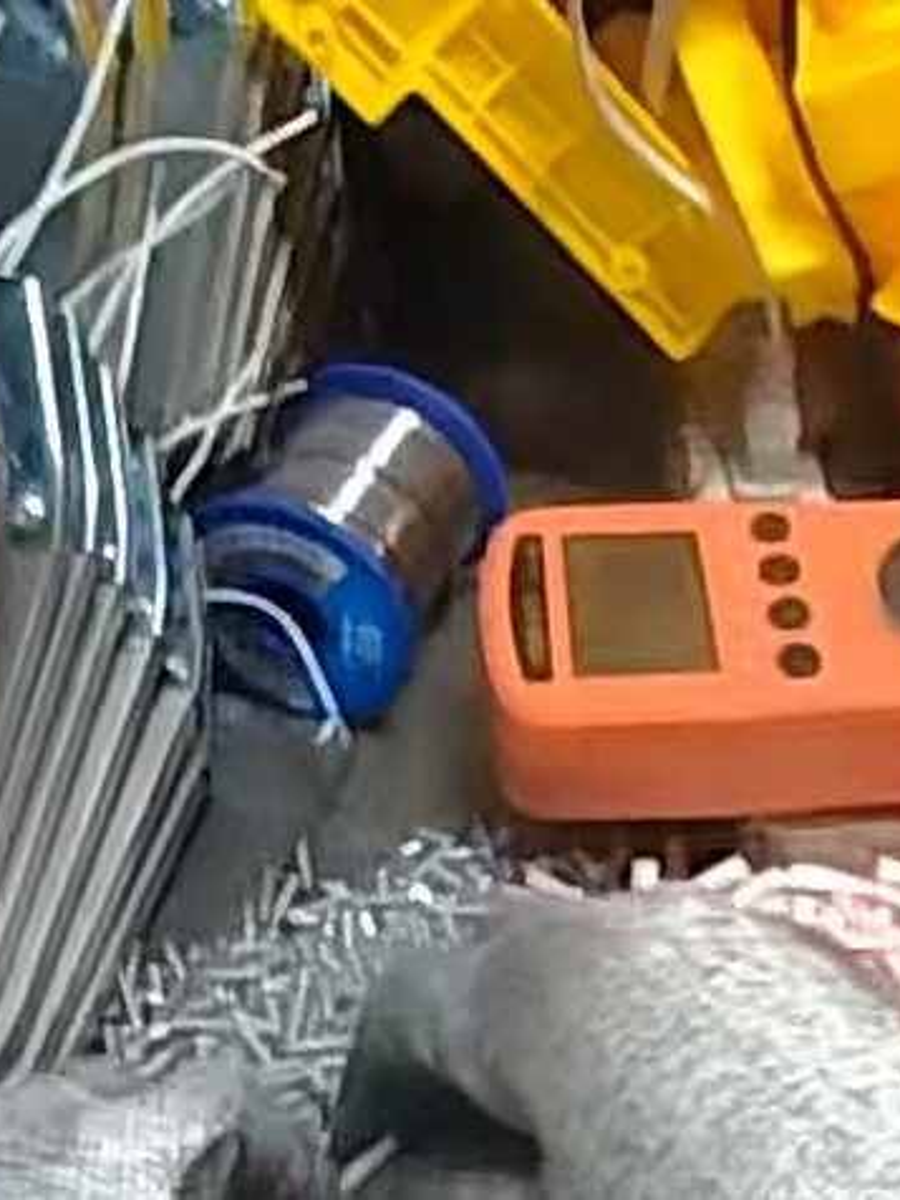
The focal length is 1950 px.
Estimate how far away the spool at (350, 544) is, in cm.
47.4
